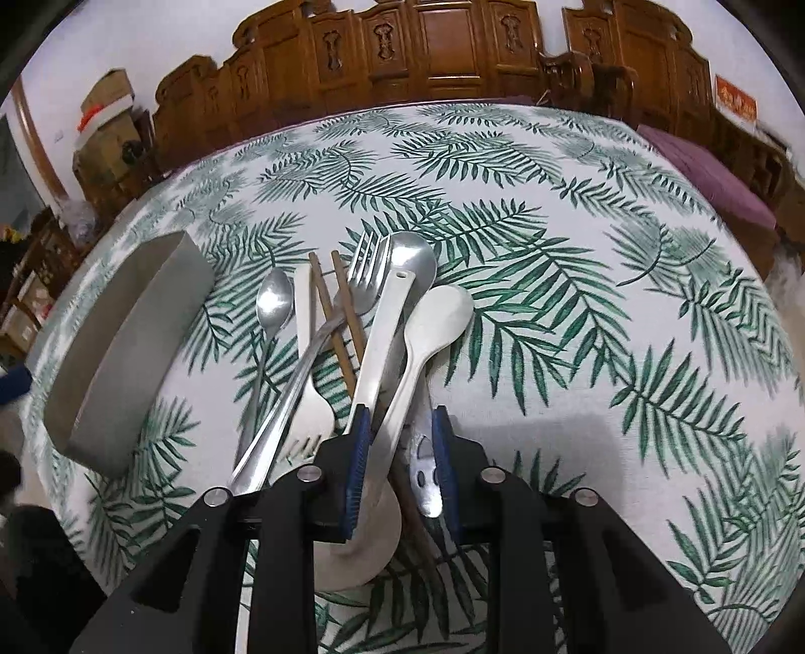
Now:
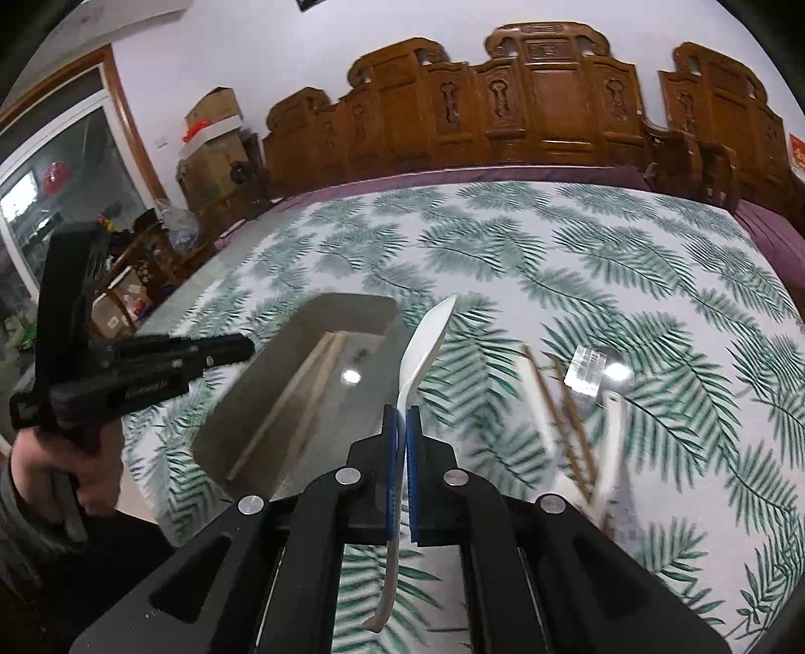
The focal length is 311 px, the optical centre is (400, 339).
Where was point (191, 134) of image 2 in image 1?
[85, 122]
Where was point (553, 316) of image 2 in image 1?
[361, 218]
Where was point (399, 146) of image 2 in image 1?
[281, 100]
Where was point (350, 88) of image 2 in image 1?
[235, 50]
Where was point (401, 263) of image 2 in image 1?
[233, 203]
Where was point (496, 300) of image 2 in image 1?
[303, 215]
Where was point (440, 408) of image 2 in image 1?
[223, 331]
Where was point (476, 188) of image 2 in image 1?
[332, 122]
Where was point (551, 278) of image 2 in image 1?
[371, 184]
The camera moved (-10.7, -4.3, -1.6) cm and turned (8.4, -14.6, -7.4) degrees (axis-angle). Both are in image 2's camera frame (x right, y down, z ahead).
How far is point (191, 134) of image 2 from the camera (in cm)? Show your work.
Same point in image 1: (85, 122)
Lens distortion: too large to triangulate
Depth by eye ≈ 136.0 cm
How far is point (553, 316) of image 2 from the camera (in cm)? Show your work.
Same point in image 1: (361, 218)
Lens distortion: too large to triangulate
Depth by eye ≈ 27.7 cm
